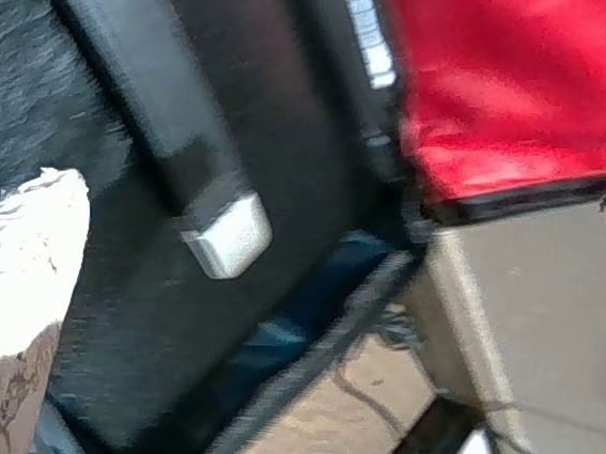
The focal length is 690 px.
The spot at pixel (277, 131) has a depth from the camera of 29 cm.
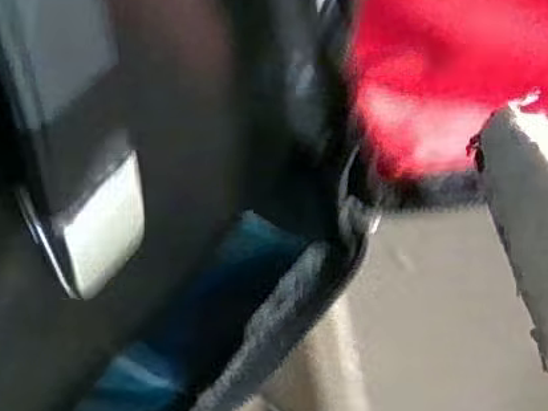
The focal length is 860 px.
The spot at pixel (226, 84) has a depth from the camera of 25 cm.
